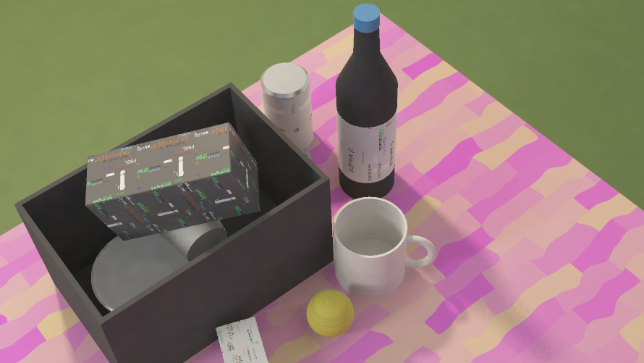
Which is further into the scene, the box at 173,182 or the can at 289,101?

The can

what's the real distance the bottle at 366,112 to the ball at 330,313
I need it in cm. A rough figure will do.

~24 centimetres

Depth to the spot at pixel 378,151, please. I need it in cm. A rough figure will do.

~116 centimetres

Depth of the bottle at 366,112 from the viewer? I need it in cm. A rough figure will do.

~110 centimetres

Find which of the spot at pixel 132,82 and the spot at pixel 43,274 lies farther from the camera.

The spot at pixel 132,82

